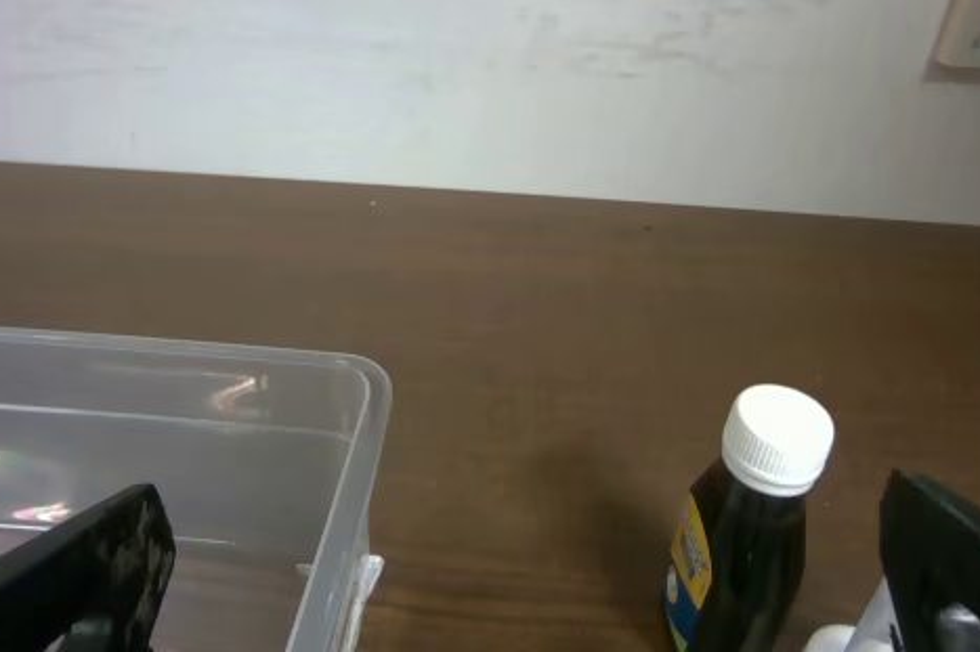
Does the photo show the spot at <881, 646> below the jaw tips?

yes

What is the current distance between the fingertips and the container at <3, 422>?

9.7 inches

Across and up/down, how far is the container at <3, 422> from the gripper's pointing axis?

left by 7.4 inches, then down by 3.4 inches

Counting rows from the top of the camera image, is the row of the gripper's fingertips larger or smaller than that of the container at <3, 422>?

larger

